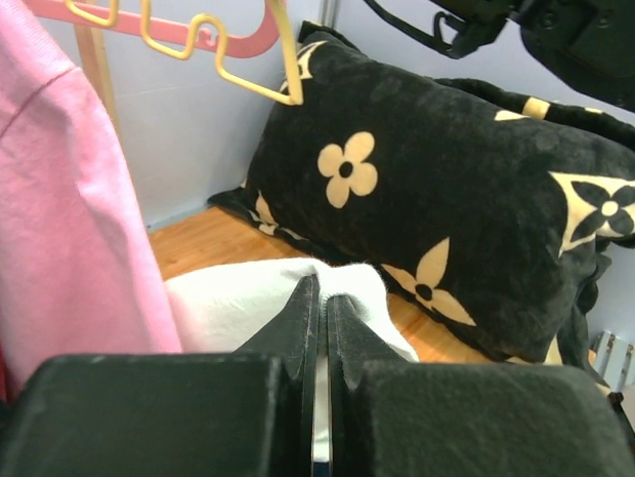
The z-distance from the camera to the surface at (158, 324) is 16.9 centimetres.
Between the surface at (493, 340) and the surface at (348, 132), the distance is 36.7 centimetres.
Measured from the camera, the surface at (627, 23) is 16.7 centimetres away.
